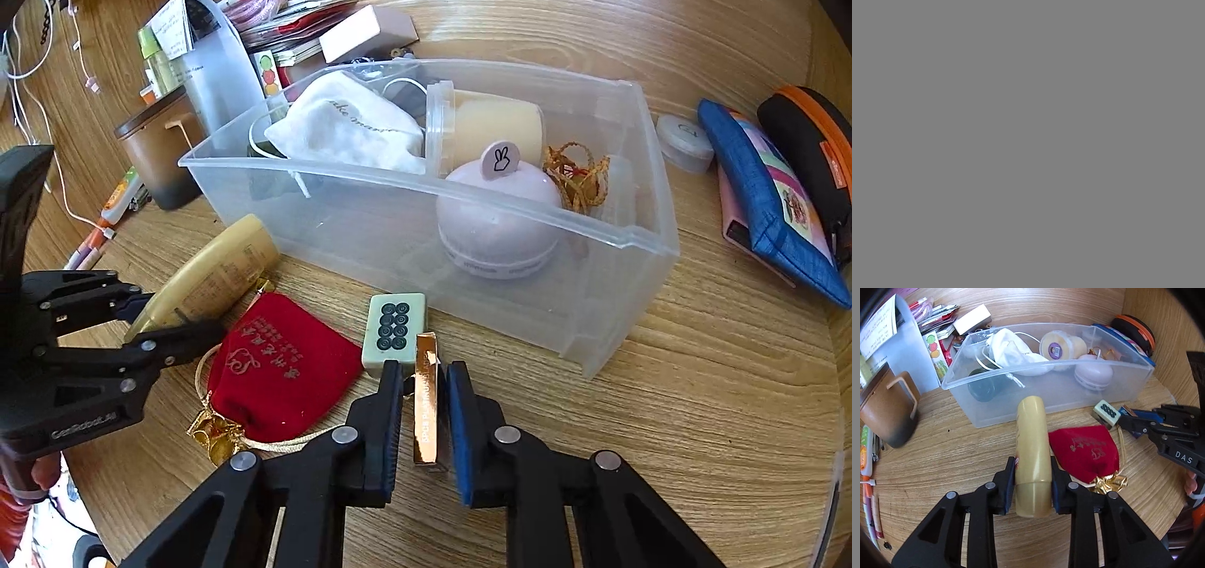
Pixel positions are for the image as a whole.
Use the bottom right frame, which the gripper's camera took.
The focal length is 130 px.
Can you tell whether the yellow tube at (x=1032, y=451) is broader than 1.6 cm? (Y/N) Y
